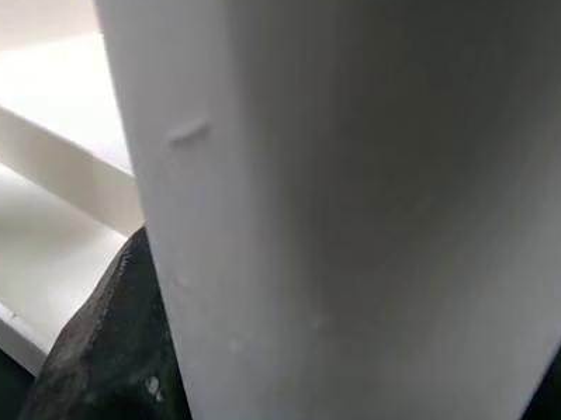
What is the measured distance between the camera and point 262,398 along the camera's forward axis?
0.189 ft

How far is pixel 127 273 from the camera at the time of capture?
0.068 m

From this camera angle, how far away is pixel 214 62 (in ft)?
0.160

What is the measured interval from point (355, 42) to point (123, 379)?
0.130 feet

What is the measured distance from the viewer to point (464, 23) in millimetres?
43

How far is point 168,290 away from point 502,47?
0.040 m

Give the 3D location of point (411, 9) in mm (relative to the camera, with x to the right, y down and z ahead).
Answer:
(10, -16, 43)

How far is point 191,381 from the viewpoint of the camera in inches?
2.47

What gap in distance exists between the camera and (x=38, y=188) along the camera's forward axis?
20.2 cm

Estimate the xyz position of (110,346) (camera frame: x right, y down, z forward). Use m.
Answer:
(-0.018, 0.014, 0.061)

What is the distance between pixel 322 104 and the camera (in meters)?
0.047

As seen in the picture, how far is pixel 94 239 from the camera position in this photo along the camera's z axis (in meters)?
0.182

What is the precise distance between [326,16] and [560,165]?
2.6 centimetres

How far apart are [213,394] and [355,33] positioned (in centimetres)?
3.9

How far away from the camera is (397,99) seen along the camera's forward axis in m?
0.046

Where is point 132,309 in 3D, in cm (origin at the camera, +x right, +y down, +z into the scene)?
(-1.6, 1.1, 6.4)
